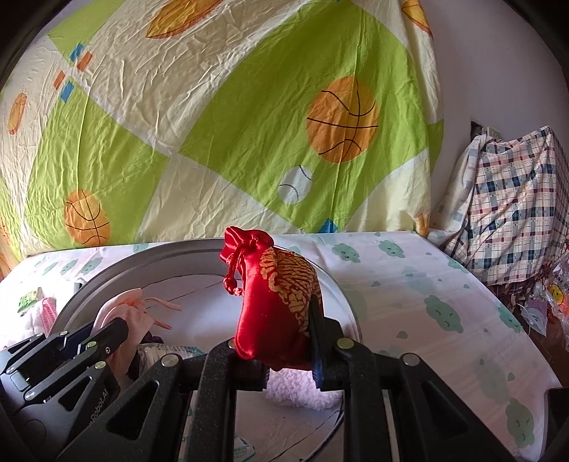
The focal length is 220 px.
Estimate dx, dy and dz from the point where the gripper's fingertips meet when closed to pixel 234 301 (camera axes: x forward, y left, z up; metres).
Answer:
(0.114, 0.062, -0.030)

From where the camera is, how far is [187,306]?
9.14 inches

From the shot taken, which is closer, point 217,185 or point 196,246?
point 196,246

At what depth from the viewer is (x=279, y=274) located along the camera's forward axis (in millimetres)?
97

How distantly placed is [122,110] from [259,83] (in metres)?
0.245

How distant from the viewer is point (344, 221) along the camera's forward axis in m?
0.420

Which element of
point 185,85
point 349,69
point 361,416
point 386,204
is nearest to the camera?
point 361,416

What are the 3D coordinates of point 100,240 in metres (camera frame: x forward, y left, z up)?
(0.361, 0.423, 0.010)

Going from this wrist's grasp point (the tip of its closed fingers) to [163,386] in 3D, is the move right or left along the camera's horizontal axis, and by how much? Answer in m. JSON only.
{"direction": "left", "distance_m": 0.040}

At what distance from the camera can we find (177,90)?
25.4cm

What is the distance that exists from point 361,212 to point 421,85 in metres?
0.304

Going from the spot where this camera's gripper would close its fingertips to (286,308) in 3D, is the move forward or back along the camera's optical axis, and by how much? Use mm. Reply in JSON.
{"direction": "back", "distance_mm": 42}

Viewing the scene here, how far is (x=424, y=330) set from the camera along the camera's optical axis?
19.5 cm

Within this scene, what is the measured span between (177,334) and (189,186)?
0.868 ft

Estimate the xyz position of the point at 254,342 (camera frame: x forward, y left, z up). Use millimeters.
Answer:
(75, 12, -36)

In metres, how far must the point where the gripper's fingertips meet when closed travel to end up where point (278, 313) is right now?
0.046

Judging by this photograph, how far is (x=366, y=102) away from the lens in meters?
0.313

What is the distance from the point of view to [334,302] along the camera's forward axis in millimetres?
185

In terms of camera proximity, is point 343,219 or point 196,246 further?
point 343,219

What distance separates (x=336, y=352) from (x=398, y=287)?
23.8 centimetres

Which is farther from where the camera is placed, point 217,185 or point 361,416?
point 217,185

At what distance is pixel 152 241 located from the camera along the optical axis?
395mm

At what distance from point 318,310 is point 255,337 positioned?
3.5cm

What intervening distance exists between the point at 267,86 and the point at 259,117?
2.26 inches

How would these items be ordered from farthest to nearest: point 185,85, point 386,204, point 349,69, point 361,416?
1. point 386,204
2. point 349,69
3. point 185,85
4. point 361,416

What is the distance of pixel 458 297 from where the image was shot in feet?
0.757

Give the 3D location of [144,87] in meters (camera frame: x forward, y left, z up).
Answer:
(0.234, 0.238, 0.263)
